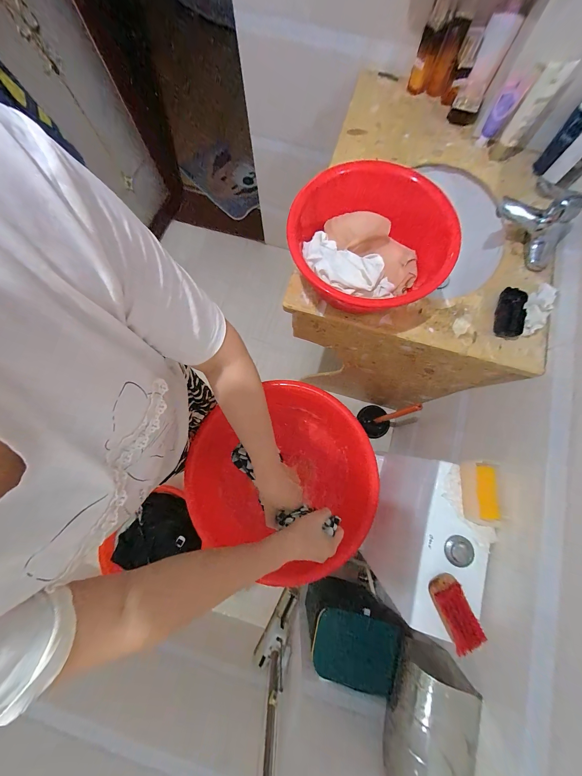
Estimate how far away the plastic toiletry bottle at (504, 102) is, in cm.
61.1
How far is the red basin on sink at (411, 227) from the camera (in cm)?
54.6
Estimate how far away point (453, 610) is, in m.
0.494
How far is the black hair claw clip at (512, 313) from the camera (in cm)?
56.9
